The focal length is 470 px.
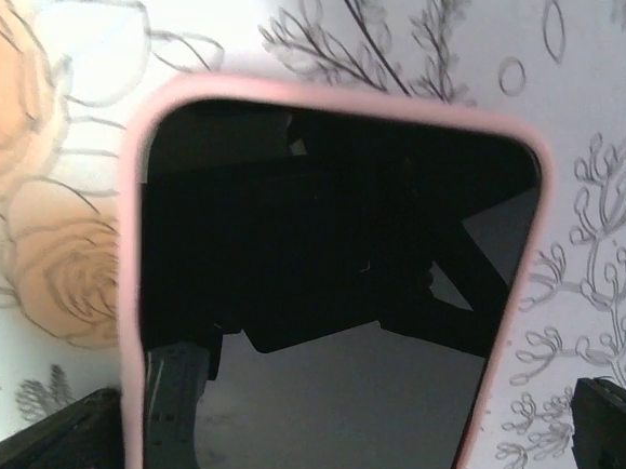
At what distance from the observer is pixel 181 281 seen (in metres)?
0.088

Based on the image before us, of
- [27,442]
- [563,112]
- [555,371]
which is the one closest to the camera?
[27,442]

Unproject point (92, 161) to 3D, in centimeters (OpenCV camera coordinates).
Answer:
(-3.6, -1.2, 7.9)

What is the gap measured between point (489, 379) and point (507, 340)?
1.2 centimetres

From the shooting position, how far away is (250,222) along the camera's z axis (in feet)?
0.282

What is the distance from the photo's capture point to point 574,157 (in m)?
0.096

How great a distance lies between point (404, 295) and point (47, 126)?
7.2 centimetres

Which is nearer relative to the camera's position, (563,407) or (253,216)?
(253,216)

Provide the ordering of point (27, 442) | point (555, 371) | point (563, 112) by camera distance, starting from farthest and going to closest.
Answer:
point (555, 371) → point (563, 112) → point (27, 442)

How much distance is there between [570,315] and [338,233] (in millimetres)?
68

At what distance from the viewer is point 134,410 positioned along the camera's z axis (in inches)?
3.80

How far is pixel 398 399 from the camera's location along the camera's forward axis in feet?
0.364

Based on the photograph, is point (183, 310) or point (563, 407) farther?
point (563, 407)

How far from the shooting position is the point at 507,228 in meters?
0.099

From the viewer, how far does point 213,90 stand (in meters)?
0.078

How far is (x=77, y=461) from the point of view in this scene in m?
0.081

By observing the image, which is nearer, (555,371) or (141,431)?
(141,431)

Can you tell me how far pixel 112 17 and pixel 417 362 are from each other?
9.1 cm

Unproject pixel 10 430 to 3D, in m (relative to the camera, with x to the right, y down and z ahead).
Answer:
(-0.060, 0.039, 0.095)

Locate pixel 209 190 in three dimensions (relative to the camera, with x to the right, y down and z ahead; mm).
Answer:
(-18, -8, 83)

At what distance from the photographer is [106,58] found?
74 mm

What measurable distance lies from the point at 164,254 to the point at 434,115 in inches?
2.21

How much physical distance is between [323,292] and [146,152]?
4.2 centimetres
